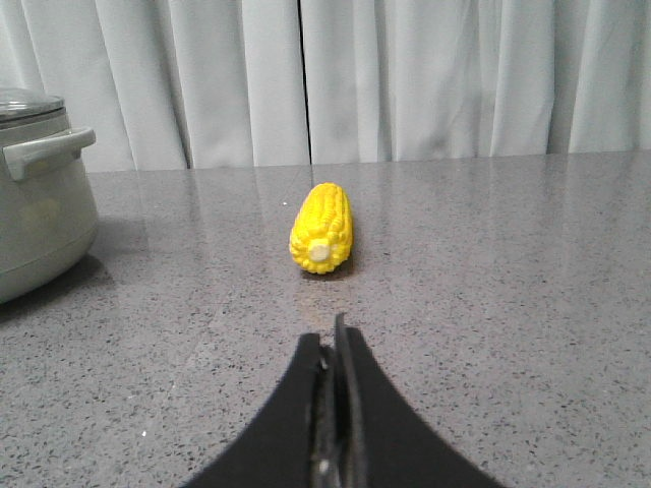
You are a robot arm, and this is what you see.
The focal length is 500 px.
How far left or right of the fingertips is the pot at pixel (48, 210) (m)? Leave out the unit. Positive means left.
0.21
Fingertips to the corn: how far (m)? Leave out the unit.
0.27
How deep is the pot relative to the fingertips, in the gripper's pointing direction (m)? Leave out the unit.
0.26
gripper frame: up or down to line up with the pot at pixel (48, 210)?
down
